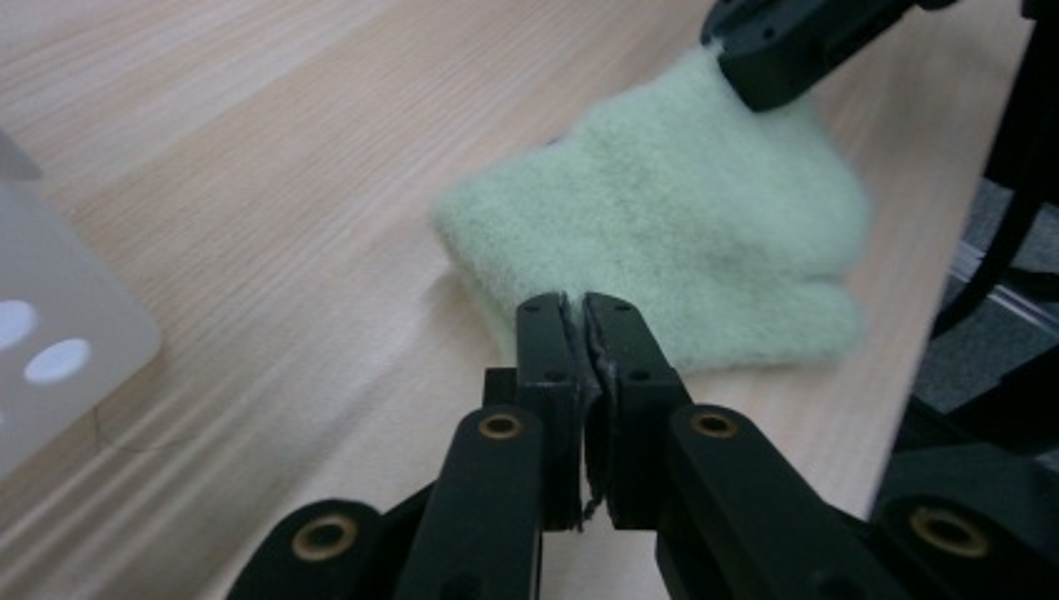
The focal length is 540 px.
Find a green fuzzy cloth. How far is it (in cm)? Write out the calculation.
Position in the image: (685, 211)
Endpoints: (592, 108), (735, 363)
Apparent size = sqrt((735 - 592)^2 + (363 - 108)^2) = 292 px
Actual size: about 6.8 cm
Distance from the camera = focal length * actual size / apparent size = 540 * 6.8 / 292 = 12.6 cm
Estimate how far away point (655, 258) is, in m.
0.116
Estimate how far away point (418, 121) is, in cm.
15.5
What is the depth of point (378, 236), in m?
0.136
